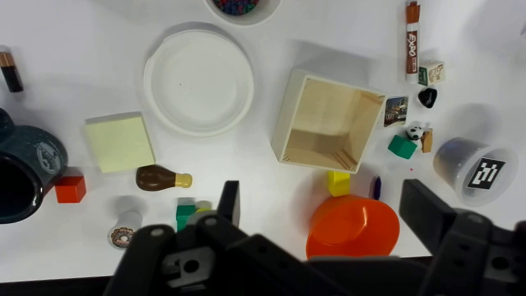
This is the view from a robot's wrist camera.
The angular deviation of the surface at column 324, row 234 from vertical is 90°.
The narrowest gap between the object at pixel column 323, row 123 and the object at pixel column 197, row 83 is 0.046 metres.
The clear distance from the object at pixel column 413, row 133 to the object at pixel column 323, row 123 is 0.104 metres.
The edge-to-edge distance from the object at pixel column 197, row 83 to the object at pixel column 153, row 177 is 0.067 metres.
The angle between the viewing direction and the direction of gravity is 27°.
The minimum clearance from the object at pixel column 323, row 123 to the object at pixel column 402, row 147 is 0.082 metres.
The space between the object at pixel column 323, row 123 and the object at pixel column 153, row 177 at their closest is 0.139 metres.
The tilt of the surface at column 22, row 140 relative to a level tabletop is 85°.
